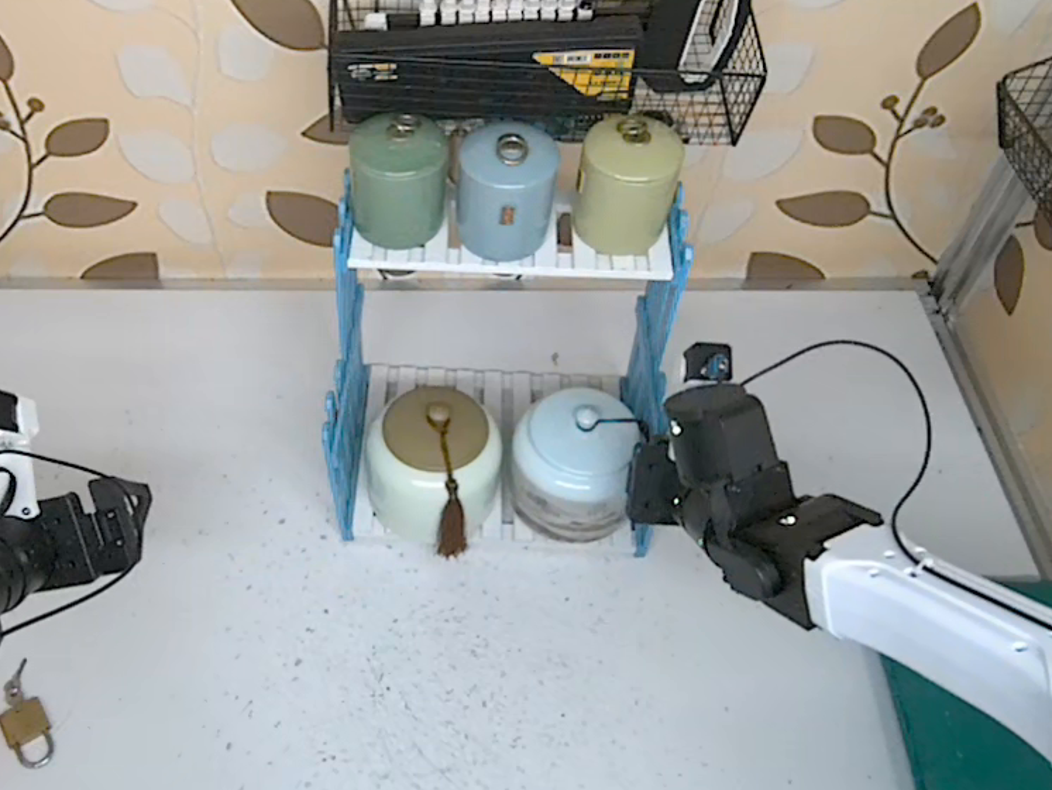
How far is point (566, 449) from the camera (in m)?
0.920
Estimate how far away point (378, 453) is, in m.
0.951
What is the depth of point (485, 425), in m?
0.954
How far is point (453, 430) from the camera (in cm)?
94.1
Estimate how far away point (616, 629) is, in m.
0.955
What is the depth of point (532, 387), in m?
1.111
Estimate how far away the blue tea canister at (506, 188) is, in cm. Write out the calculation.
Edge pixels: (506, 119), (506, 258)
Real size ≈ 11.2 cm
Size in the image = 258 - 119 = 139 px
Focal length ≈ 1040 px
Depth = focal length × real size / size in the image = 1040 × 11.2 / 139 = 83.8 cm
